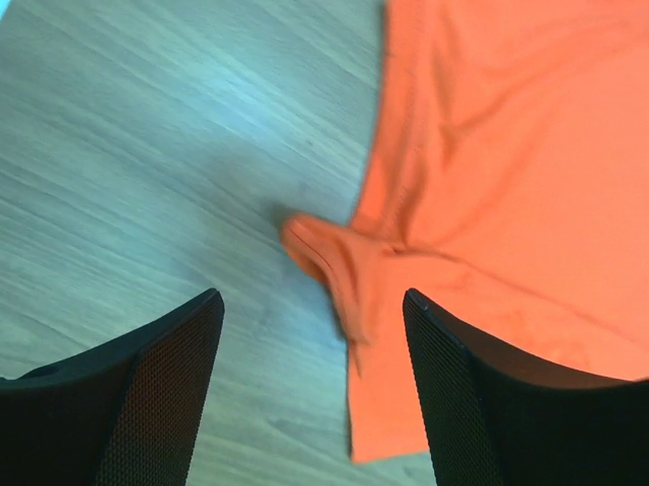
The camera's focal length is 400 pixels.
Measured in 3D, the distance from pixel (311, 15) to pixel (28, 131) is 17 centimetres.
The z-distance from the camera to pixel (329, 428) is 30 centimetres.
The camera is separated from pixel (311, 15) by 23 centimetres.
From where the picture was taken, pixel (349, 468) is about 31 centimetres away.
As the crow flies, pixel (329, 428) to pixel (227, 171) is 20 centimetres.
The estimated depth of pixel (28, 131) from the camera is 21 centimetres.
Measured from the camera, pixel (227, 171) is 24 centimetres away.
